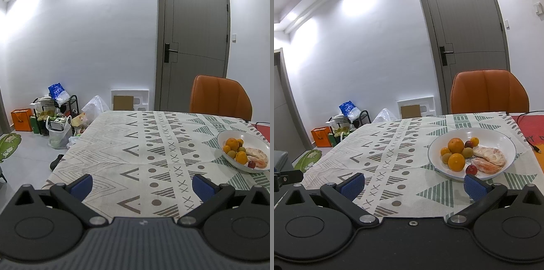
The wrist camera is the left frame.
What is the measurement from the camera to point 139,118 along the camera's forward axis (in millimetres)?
613

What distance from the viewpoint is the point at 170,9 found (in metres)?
1.297

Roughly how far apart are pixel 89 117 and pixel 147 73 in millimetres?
865

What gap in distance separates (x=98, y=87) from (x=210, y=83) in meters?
1.381

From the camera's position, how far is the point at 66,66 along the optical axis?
1.712m

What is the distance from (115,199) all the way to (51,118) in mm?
1742

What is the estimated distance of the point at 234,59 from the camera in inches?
53.42

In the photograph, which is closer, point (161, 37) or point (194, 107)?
point (194, 107)

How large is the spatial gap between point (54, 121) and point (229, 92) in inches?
69.11

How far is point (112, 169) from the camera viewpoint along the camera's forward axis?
1.161ft

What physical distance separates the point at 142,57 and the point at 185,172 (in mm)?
1614

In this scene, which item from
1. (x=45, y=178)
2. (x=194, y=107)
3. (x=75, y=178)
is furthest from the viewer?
(x=45, y=178)

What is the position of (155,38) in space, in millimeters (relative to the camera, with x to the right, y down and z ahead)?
(220, -1104, 1497)

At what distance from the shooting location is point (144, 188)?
0.306 meters

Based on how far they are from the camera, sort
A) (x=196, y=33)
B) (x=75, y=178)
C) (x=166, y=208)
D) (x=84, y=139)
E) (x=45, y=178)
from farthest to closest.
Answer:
1. (x=196, y=33)
2. (x=45, y=178)
3. (x=84, y=139)
4. (x=75, y=178)
5. (x=166, y=208)

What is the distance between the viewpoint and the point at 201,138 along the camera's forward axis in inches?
18.31

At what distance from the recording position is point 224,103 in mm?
874

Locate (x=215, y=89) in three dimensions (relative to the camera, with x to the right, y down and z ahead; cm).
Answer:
(50.1, -29.5, 85.2)

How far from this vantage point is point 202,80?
0.834 meters

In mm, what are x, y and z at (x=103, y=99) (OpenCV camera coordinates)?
(-401, -446, 1902)

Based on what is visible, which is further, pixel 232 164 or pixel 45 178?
pixel 45 178

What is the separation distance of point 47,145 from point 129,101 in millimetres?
1184
